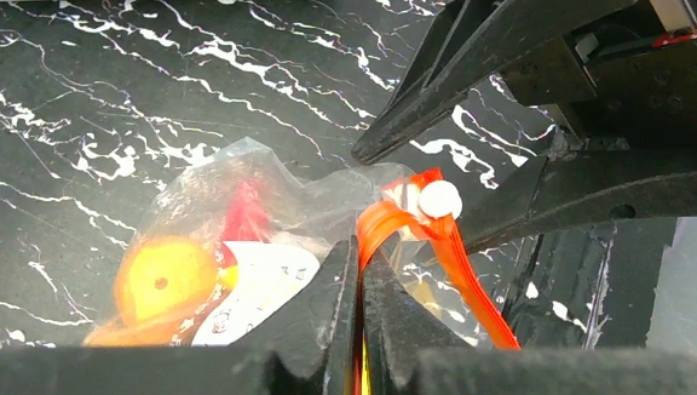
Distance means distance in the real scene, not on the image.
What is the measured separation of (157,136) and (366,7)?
23.6cm

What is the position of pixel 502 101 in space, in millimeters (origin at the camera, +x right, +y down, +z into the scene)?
(151, -94, 506)

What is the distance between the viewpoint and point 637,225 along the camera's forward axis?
0.487 meters

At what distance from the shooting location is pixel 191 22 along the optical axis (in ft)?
1.495

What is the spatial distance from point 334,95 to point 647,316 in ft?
1.117

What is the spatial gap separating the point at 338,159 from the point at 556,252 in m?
0.210

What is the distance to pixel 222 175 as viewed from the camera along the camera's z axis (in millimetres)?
405

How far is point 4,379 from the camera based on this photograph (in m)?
0.034

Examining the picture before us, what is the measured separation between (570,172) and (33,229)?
346 millimetres

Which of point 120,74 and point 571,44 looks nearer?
point 571,44

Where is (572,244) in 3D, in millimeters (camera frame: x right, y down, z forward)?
(204, 42, 466)

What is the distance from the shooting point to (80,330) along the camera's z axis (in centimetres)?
34.9

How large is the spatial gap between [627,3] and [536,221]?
0.089 m

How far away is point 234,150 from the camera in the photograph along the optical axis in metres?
0.418

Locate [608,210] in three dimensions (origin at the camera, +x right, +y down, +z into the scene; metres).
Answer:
(0.096, 0.005, 0.190)

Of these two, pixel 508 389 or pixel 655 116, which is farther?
pixel 655 116

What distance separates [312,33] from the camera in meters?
0.482

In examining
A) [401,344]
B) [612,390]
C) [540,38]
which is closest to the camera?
[612,390]

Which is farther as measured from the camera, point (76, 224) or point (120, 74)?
point (120, 74)

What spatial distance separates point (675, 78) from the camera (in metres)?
0.161

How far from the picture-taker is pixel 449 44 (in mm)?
204

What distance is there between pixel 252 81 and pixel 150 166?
112 mm

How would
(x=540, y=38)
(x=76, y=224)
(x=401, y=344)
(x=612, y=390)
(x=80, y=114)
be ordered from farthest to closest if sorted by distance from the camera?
1. (x=80, y=114)
2. (x=76, y=224)
3. (x=540, y=38)
4. (x=401, y=344)
5. (x=612, y=390)
